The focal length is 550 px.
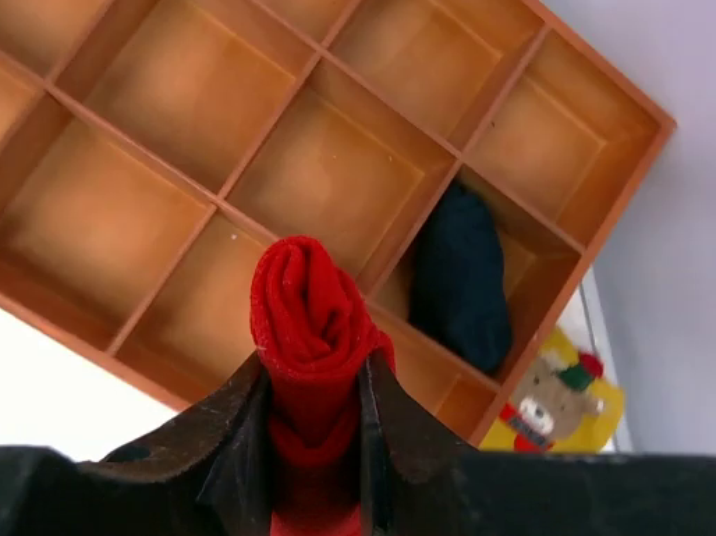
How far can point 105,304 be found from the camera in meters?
0.269

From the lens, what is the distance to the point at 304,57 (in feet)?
0.883

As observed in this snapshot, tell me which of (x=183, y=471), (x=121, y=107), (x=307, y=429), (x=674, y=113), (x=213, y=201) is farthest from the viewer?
(x=674, y=113)

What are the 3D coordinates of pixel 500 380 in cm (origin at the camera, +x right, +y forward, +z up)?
(7.3, 28.0, -5.8)

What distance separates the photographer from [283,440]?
0.360 feet

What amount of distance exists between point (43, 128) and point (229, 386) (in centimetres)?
20.3

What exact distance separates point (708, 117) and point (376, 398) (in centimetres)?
26.1

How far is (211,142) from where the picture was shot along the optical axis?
0.279m

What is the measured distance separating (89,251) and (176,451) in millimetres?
224

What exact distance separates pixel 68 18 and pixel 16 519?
0.293m

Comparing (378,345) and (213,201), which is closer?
(378,345)

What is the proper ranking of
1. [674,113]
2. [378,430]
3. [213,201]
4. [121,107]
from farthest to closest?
[674,113], [121,107], [213,201], [378,430]

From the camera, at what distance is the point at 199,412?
92 millimetres

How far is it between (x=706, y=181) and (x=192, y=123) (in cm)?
26.3

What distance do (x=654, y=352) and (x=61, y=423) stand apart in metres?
0.347

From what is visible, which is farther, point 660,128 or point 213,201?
point 660,128

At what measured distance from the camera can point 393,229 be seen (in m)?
0.298

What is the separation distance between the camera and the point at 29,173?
25.9 centimetres

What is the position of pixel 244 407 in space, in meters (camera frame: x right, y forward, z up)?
(-0.020, 0.095, -0.025)

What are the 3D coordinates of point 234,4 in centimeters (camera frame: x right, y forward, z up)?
(-5.9, 26.1, 12.5)

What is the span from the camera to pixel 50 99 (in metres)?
0.236

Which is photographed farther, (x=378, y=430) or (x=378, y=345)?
(x=378, y=345)

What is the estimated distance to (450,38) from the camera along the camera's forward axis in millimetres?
305
